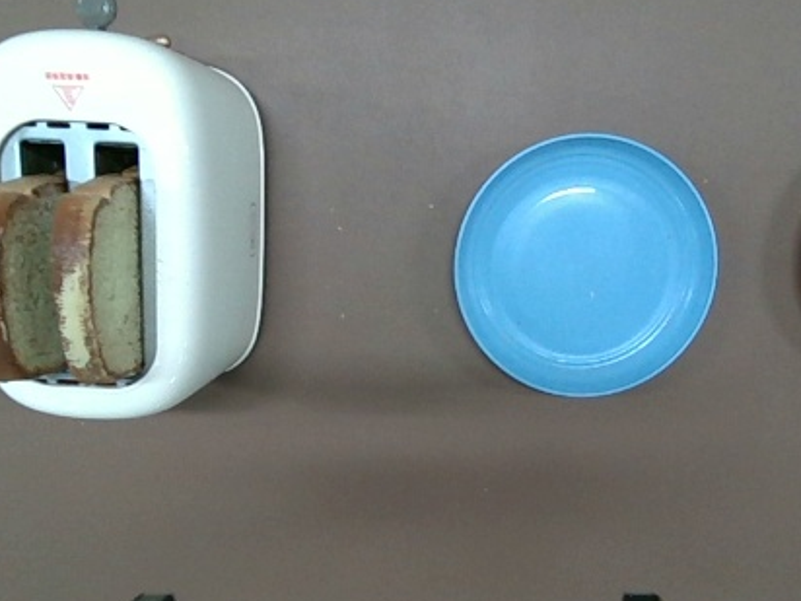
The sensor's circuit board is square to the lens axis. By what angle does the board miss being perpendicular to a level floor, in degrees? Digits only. 82
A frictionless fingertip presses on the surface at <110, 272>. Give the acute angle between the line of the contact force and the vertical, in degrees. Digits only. 86
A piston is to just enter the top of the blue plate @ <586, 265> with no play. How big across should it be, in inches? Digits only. 7.3
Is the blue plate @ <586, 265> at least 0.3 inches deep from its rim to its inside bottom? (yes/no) yes
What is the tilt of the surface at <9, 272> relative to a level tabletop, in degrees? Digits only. 89
